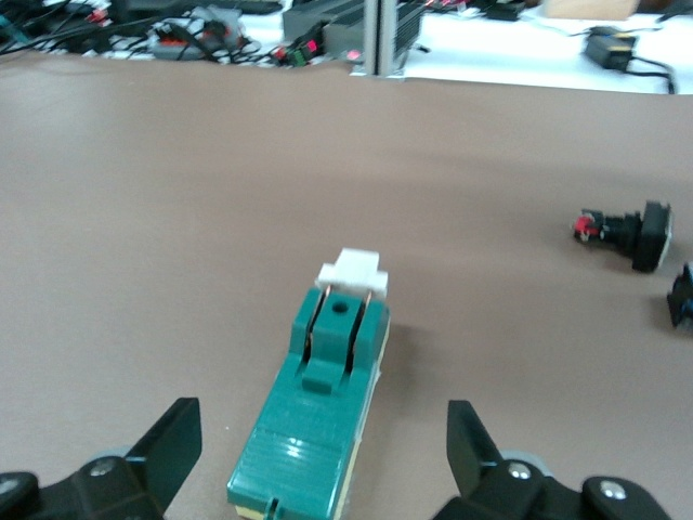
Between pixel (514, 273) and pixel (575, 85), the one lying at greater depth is pixel (575, 85).
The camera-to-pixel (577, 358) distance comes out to 24.9 cm.
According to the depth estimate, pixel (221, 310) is 27.7 cm from the camera.
